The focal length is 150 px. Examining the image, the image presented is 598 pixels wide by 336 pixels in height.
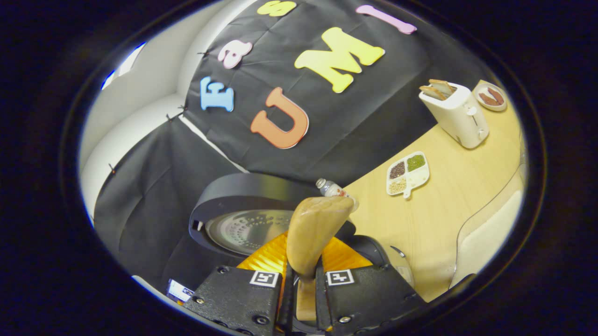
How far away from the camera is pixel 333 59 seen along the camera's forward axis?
47.9 centimetres

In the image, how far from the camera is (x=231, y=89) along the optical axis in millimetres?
685

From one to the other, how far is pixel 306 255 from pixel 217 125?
100.6 centimetres

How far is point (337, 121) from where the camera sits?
0.647m

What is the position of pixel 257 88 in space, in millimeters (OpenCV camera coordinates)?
(-234, -496, 665)

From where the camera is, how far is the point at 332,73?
52.9 centimetres

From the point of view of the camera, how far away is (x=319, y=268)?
0.080 meters

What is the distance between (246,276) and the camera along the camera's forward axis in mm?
60

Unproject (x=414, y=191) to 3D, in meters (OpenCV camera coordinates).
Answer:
(0.340, 0.069, 0.354)

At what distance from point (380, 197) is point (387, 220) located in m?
0.124

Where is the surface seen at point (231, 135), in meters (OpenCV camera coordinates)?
(-0.437, -0.252, 0.846)

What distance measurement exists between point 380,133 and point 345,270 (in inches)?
26.66

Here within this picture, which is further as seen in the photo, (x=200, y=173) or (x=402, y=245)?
(x=200, y=173)

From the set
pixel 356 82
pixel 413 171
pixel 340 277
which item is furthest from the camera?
pixel 356 82

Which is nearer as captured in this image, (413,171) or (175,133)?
(413,171)

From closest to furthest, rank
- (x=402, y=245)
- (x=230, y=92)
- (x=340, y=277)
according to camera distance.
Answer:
(x=340, y=277) < (x=402, y=245) < (x=230, y=92)

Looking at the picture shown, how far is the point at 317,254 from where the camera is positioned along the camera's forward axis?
0.083 m

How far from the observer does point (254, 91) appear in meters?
0.675

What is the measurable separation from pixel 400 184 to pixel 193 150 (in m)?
1.115

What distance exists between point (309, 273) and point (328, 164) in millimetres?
703

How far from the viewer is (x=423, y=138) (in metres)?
0.444

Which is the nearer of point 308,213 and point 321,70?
point 308,213
